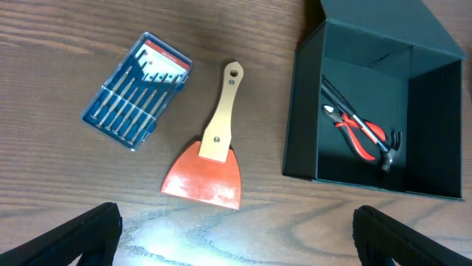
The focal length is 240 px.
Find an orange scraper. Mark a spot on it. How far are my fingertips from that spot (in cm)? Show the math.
Where the fingertips would meet: pixel (235, 218), depth: about 9.5 cm
Orange scraper: pixel (203, 176), depth: about 28.7 cm
Forward = object depth - fingertip depth = 28.7 - 9.5 = 19.2 cm
Right of the fingertips: about -3.9 cm
Down from the fingertips: about 1.8 cm
Total distance = sqrt(forward^2 + right^2 + down^2) = sqrt(19.2^2 + (-3.9)^2 + 1.8^2) = 19.7 cm
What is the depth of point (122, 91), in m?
0.283
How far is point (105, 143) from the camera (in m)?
0.280
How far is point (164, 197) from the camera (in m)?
0.286
